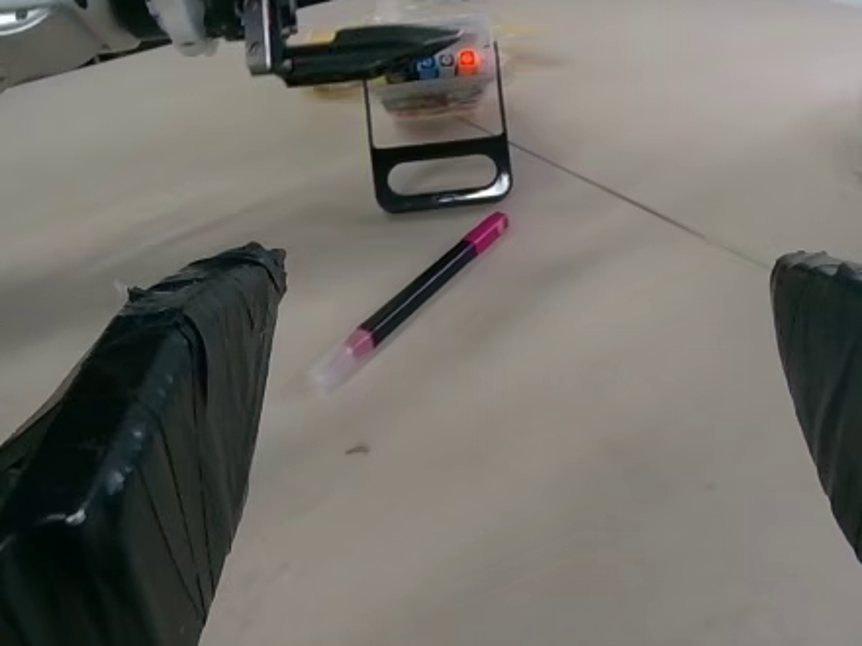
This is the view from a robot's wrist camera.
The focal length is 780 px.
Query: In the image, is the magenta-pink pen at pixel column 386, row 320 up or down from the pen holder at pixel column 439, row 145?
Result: Down
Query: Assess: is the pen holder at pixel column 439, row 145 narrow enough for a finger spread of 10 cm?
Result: Yes
